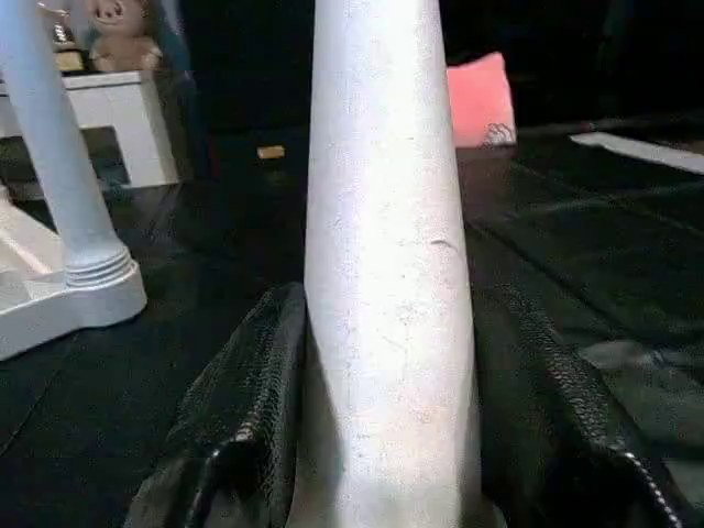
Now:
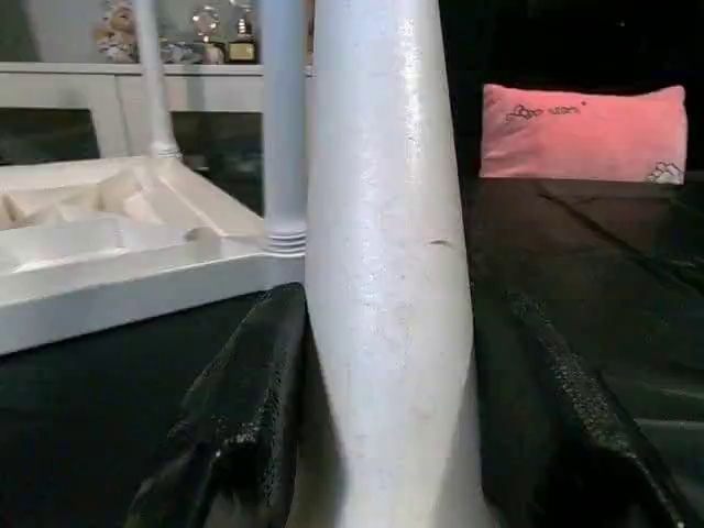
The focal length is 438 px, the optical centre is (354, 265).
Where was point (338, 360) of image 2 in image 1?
moved
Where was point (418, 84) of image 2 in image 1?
moved
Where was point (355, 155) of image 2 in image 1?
moved
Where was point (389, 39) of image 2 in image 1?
moved
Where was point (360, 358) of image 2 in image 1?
moved
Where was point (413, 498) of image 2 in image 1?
moved
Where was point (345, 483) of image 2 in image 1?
moved
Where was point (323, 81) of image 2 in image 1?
moved
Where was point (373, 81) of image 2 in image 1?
moved
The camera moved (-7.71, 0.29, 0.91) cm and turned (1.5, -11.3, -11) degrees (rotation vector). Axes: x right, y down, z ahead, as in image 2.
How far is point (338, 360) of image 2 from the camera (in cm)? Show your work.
Same point in image 1: it moved, so can't triangulate
Depth ≈ 8.9 cm
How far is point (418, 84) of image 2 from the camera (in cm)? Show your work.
Same point in image 1: it moved, so can't triangulate
Depth ≈ 11.2 cm
